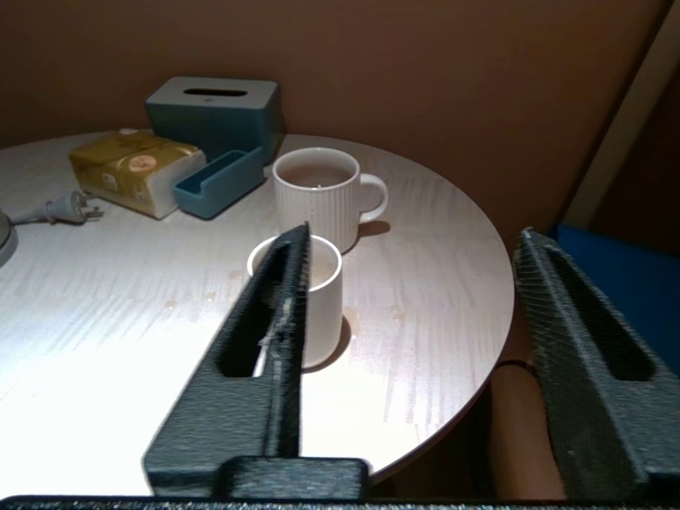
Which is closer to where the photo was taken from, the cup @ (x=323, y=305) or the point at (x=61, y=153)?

The cup @ (x=323, y=305).

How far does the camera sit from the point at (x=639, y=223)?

~0.778 metres.

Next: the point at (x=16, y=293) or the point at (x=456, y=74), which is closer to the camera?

The point at (x=16, y=293).

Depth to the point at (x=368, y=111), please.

~0.756 metres.

